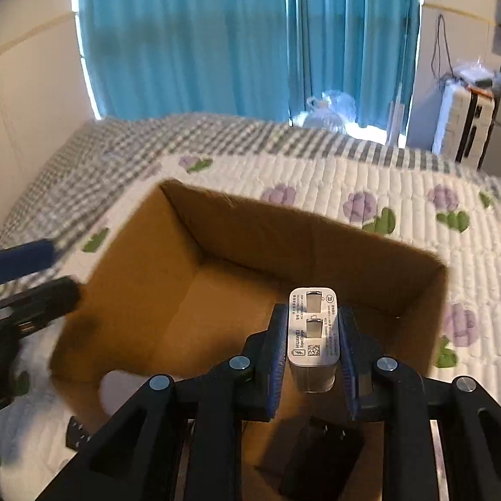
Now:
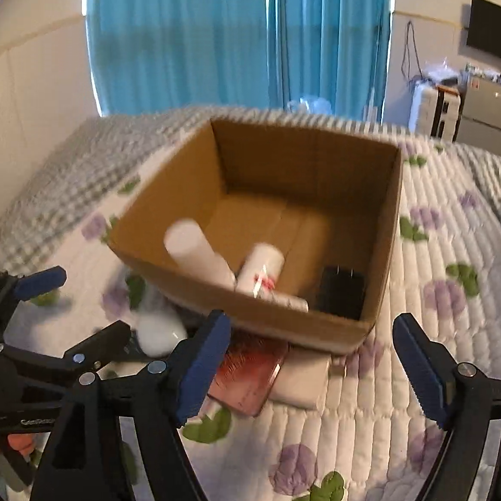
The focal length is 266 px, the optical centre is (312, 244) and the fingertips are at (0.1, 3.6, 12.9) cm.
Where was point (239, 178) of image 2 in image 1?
[213, 250]
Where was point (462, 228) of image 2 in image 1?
[499, 350]
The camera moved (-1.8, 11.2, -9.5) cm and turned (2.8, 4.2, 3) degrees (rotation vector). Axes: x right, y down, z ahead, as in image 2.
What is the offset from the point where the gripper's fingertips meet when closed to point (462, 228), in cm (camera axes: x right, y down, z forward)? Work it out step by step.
Same point in image 1: (499, 350)
Lens distortion: too large to triangulate
Depth: about 28.4 cm
Right of the camera: about 18.2 cm
Down from the camera: about -1.9 cm
From the fingertips = (right, down, depth) - fingertips = (18.2, -1.9, 28.4) - (0.1, 3.6, 12.9) = (18.1, -5.5, 15.5) cm
Between the fingers? no
